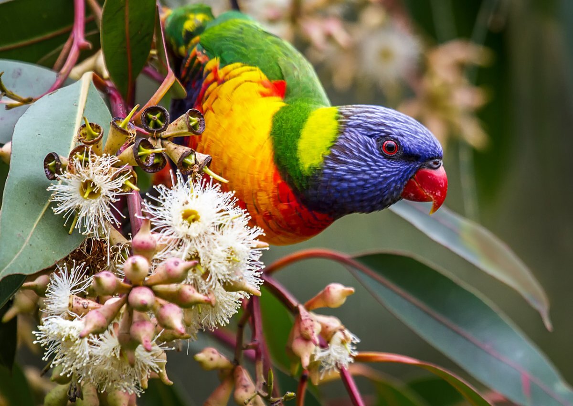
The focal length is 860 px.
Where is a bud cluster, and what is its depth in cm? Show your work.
Position in the image: (322, 336)
Endpoints: (314, 382), (331, 283)
Span in pixels = √((331 - 314)² + (382 - 283)²) = 100 px
True span ≈ 3.9 cm
Distance from the camera = focal length · true span / span in pixels = 860 · 3.9 / 100 = 33.5 cm
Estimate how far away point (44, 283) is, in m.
0.290
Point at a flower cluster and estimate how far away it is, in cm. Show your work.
Position in the image: (208, 245)
Endpoints: (178, 173), (235, 312)
Span in pixels = √((235 - 178)² + (312 - 173)²) = 150 px
True span ≈ 5.0 cm
Distance from the camera = focal length · true span / span in pixels = 860 · 5.0 / 150 = 28.7 cm
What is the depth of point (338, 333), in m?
0.338
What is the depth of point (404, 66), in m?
0.543
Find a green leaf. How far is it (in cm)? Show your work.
Position in the image: (478, 250)
Endpoints: (402, 200), (547, 299)
Span in pixels = √((547 - 402)² + (299 - 200)²) = 176 px
True span ≈ 8.6 cm
Distance from the camera = focal length · true span / span in pixels = 860 · 8.6 / 176 = 42.0 cm
